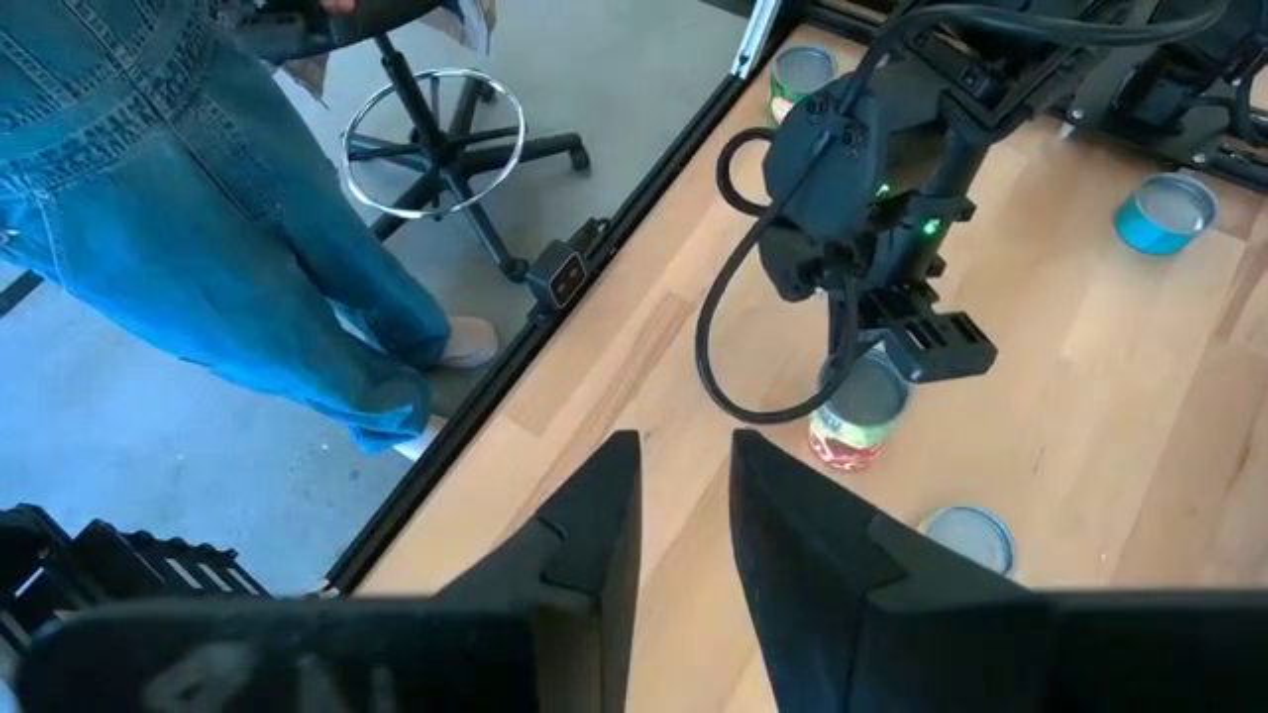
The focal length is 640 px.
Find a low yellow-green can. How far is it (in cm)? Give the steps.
Pixel: (803, 70)
Opposite edges: (771, 94), (827, 49)
Span in the image = √((827 − 771)² + (94 − 49)²) = 72 px
Real span ≈ 7.1 cm
Depth = focal length × real span / span in the image = 640 × 7.1 / 72 = 63.1 cm
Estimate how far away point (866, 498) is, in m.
0.505
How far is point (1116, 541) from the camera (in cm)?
47.3
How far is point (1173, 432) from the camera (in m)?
0.501
